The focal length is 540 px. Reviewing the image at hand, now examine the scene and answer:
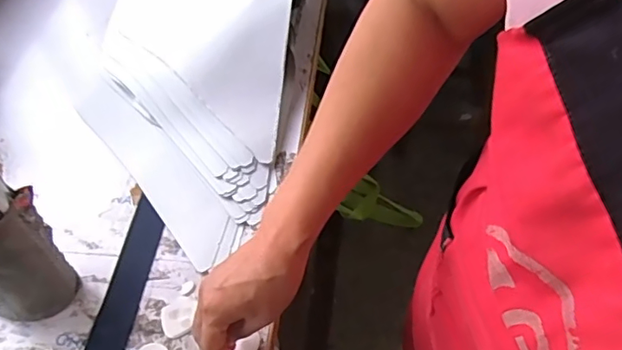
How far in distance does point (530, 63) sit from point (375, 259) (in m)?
1.142

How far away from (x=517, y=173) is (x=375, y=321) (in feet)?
3.594

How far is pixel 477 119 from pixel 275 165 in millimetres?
954

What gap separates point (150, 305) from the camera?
1.800ft

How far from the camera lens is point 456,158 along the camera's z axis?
1480 mm

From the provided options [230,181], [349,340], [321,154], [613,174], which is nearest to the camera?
[613,174]

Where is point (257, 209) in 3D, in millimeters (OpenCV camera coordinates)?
(-61, 41, 619)

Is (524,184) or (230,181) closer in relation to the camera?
(524,184)

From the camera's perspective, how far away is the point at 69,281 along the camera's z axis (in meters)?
0.545

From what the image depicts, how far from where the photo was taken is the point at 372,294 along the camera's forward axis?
134.3 cm

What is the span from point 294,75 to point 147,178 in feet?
0.814

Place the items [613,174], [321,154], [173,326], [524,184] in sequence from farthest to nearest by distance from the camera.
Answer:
[173,326] > [321,154] > [524,184] > [613,174]

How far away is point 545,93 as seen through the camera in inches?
10.35

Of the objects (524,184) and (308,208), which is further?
(308,208)

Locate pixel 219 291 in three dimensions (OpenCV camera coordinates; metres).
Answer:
(-0.074, 0.095, 0.431)

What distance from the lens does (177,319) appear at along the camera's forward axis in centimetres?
53.5

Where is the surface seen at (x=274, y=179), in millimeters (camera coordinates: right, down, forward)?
(-44, 7, 648)

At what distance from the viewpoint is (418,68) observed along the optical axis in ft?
1.365

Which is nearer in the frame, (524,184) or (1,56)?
(524,184)

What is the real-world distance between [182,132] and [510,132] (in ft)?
1.536

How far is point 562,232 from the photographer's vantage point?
10.18 inches

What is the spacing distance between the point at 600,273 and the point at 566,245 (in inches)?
0.79

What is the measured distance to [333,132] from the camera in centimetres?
42.7
